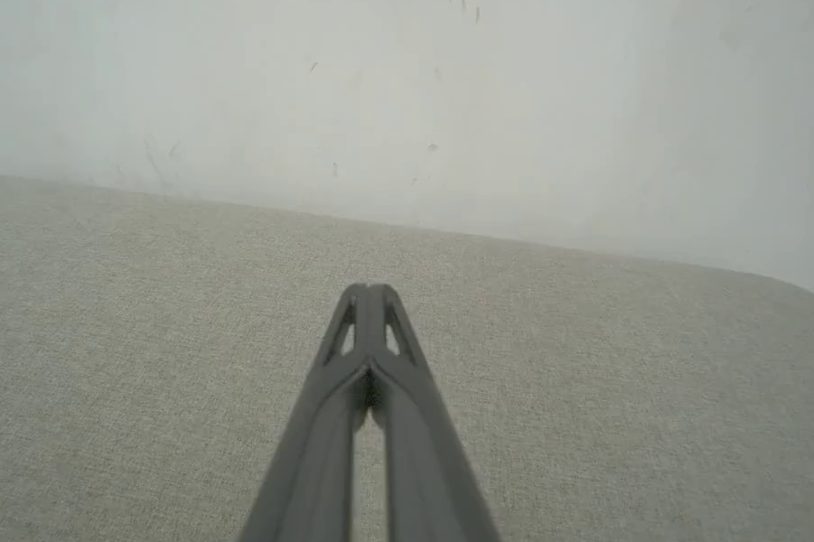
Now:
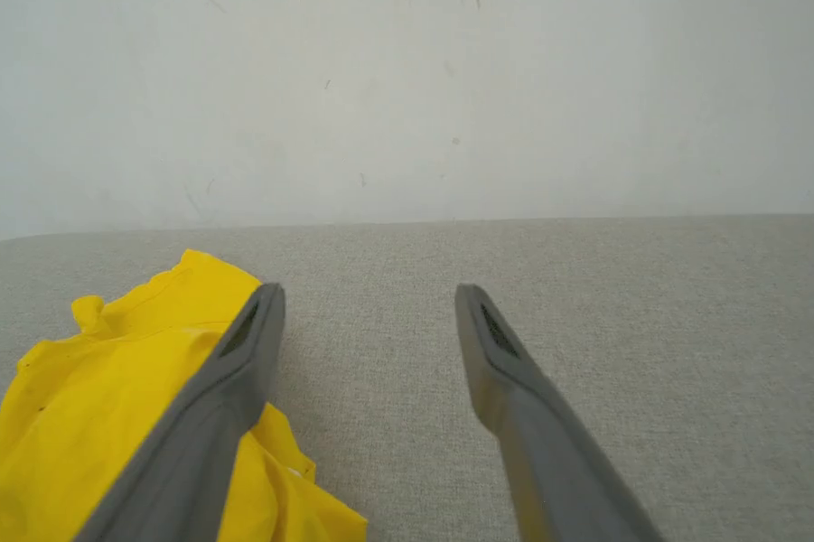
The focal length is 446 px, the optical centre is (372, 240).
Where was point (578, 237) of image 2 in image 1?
[536, 266]
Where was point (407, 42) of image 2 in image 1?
[402, 41]
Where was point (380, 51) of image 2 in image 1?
[373, 43]
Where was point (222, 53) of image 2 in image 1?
[207, 14]
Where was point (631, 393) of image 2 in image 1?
[563, 436]
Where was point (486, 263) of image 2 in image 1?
[446, 282]
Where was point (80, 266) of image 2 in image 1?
[23, 220]
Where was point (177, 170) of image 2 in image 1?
[141, 127]
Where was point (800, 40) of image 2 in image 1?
[770, 109]
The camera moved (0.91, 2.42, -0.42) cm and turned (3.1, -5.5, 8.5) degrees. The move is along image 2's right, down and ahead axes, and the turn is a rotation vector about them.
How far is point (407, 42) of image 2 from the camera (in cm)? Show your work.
Match in image 1: (402, 41)
Lens distortion: small
With the camera's turn undone = (402, 41) rotated by (-3.1, 5.5, -8.5) degrees = (416, 62)
Disparity in y = 62 − 42 = 20 px
Pixels from centre = 62 − 240 = -178 px
Depth = (focal length × move down − pixels from centre × move ahead) / disparity = (446 × 2.42 − (-178) × (-0.42)) / 20 = (1079.32 − 74.76) / 20 = 1004.56 / 20 = 50.2 cm
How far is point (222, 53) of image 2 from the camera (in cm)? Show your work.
Match in image 1: (207, 14)
Lens distortion: small
With the camera's turn undone = (207, 14) rotated by (-3.1, 5.5, -8.5) degrees = (230, 72)
Disparity in y = 72 − 53 = 19 px
Pixels from centre = 72 − 240 = -168 px
Depth = (focal length × move down − pixels from centre × move ahead) / disparity = (446 × 2.42 − (-168) × (-0.42)) / 19 = (1079.32 − 70.56) / 19 = 1008.76 / 19 = 53.1 cm
